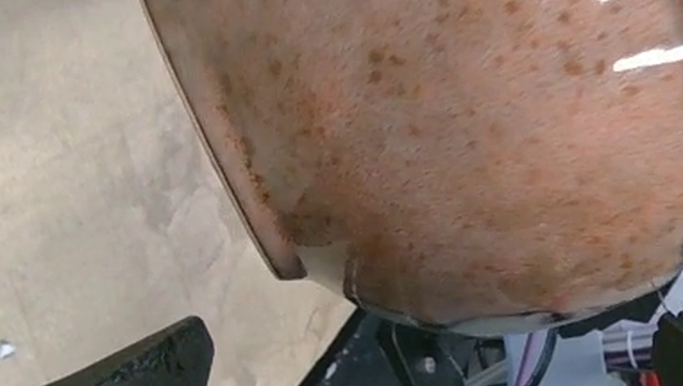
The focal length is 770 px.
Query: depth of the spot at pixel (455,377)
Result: 46.1 cm.
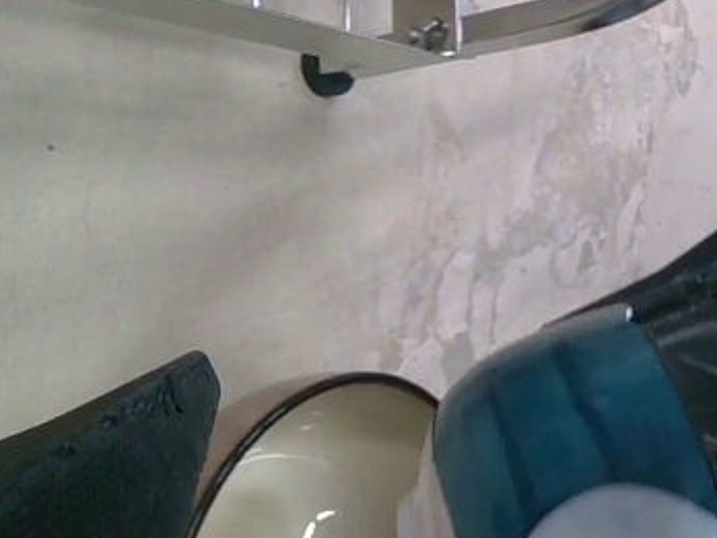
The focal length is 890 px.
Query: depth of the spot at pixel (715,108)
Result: 64.1 cm.
